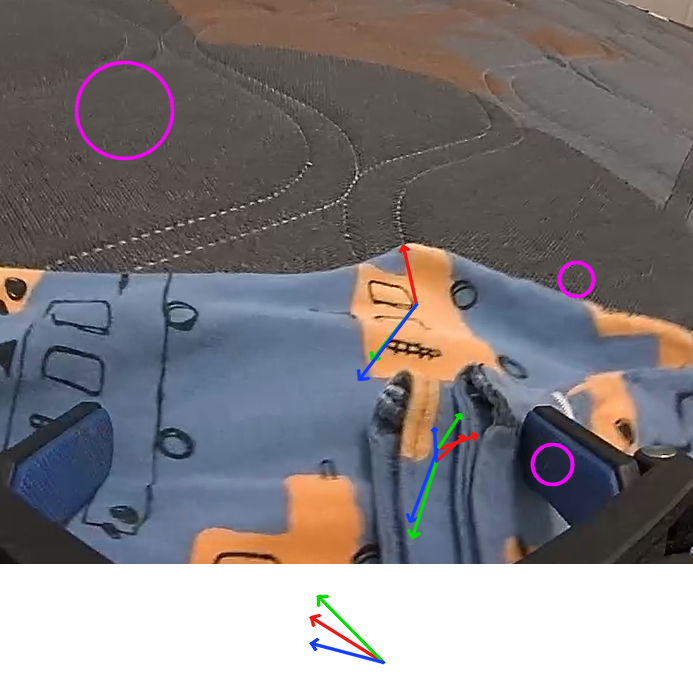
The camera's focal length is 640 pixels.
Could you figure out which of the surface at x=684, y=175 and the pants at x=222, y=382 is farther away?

surface at x=684, y=175

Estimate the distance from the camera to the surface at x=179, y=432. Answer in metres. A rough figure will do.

0.14

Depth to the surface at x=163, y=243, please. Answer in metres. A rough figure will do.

0.22

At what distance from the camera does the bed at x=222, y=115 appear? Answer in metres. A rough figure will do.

0.32

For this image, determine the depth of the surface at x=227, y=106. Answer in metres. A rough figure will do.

0.33

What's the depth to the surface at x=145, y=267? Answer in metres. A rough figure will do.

0.21

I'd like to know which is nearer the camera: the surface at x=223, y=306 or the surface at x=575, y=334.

surface at x=223, y=306

